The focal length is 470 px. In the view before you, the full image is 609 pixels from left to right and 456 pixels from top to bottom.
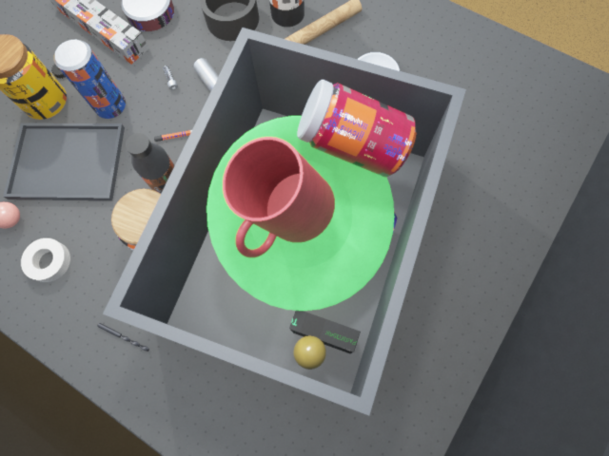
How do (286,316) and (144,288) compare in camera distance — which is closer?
(144,288)

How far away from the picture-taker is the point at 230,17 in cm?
77.8

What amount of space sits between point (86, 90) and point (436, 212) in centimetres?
55.6

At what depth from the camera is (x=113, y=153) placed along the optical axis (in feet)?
2.478

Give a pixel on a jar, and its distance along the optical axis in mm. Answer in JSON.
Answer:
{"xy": [357, 128], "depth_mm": 532}

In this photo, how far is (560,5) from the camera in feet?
6.181

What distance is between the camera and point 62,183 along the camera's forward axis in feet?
2.431

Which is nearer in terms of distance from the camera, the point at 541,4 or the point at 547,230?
the point at 547,230

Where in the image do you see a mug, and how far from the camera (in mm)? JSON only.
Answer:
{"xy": [270, 188], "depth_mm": 589}

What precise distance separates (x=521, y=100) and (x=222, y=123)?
49.2 cm

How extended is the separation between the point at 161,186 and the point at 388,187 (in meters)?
0.320

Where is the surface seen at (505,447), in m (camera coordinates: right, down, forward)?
(0.194, 0.212, 0.452)

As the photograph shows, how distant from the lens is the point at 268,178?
1.874 feet

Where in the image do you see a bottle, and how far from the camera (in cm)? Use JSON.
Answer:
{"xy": [149, 161], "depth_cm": 61.5}

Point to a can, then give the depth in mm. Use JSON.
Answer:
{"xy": [89, 78], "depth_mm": 680}

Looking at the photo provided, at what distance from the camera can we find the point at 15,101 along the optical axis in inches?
28.66

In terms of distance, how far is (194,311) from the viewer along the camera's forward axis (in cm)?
67.1

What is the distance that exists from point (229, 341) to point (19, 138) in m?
0.480

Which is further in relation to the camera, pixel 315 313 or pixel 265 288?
pixel 315 313

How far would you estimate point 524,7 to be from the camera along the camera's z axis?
1.886m

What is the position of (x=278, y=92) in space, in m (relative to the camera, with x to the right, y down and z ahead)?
(-0.040, -0.206, 0.711)
